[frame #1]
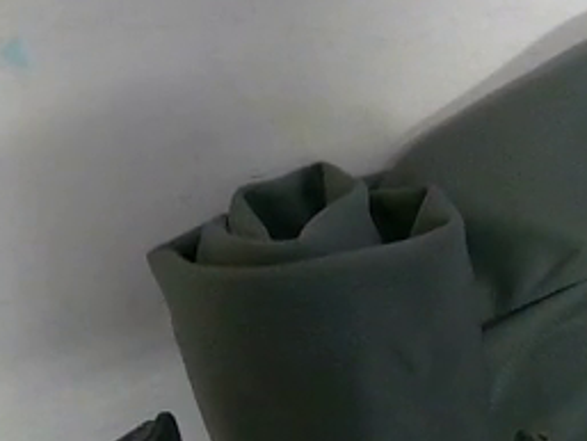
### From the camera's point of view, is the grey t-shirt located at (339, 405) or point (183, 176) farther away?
Point (183, 176), it's more distant.

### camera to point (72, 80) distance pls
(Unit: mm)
About 183 millimeters.

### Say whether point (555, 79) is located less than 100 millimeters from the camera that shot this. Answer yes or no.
No

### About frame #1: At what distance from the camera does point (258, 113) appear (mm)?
Maybe 195 millimeters.

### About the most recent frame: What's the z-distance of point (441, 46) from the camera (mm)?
Its depth is about 205 millimeters.

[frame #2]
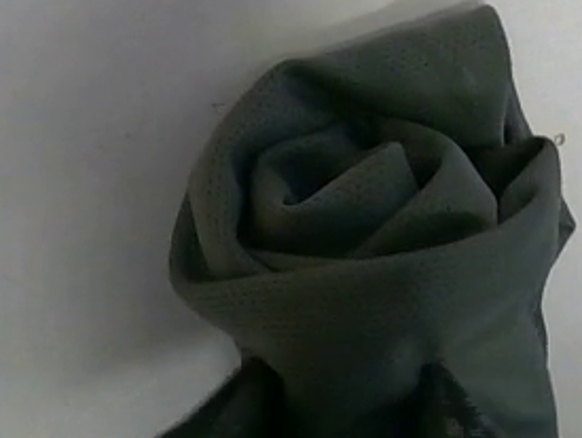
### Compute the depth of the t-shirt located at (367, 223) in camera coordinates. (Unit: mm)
Somewhere near 141 millimeters.

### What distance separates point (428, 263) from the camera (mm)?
About 129 millimeters.

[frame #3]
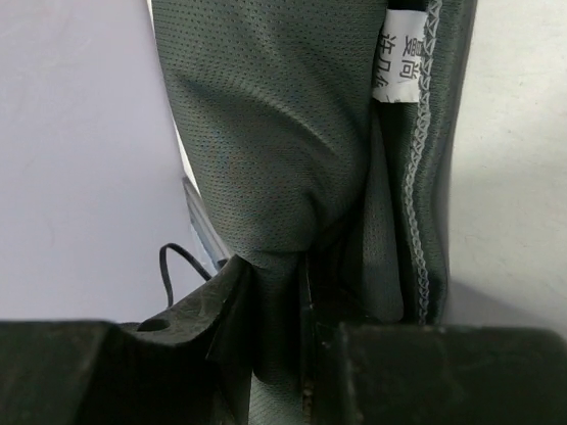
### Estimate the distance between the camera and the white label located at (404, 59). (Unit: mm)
Looks like 91 millimeters.

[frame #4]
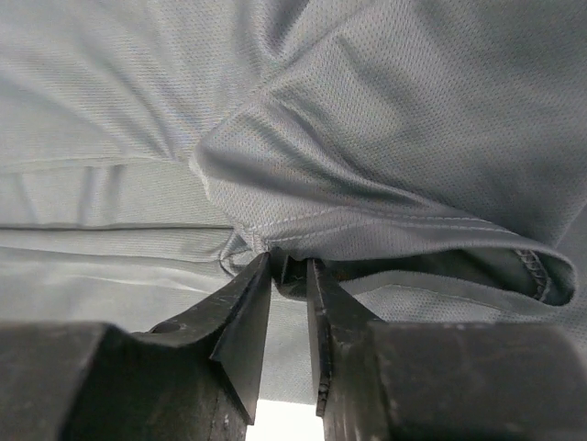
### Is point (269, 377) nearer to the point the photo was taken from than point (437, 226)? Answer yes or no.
No

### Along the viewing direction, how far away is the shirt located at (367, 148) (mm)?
About 140 millimeters.

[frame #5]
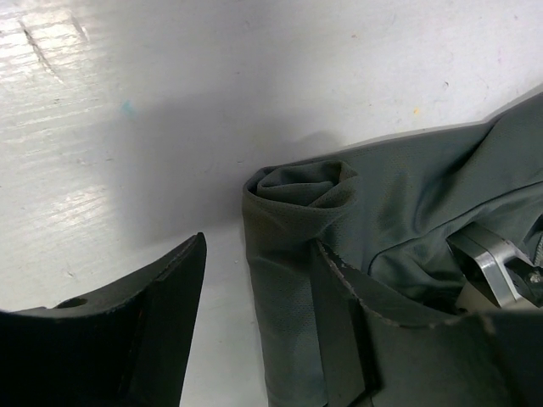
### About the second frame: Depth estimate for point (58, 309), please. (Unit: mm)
Depth: 155 millimeters.

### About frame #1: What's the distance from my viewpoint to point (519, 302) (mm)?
Maybe 212 millimeters.

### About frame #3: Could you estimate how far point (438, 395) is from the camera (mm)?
30 millimeters, roughly.

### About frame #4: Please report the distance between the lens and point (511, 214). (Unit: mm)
It's 138 millimeters away.

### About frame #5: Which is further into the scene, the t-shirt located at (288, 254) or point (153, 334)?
The t-shirt located at (288, 254), it's more distant.

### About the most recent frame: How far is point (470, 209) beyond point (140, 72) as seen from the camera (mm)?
My estimate is 83 millimeters.

